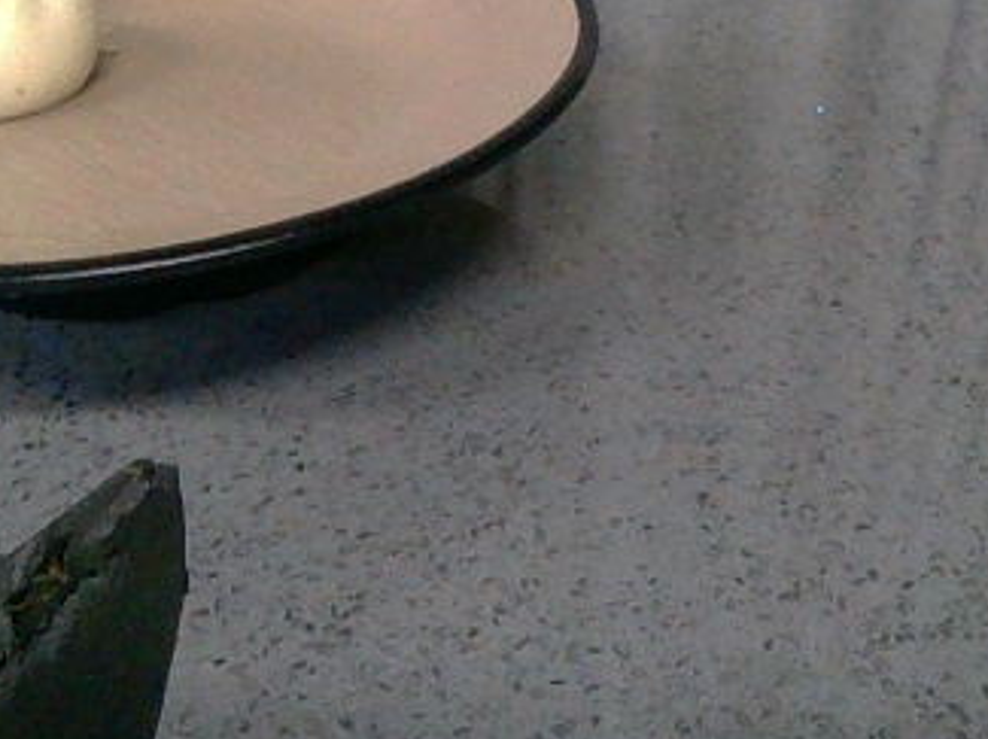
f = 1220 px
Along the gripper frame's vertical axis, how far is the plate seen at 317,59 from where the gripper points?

down: 56 mm

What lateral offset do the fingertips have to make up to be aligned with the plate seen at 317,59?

left: 73 mm

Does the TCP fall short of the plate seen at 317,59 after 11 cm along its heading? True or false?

true

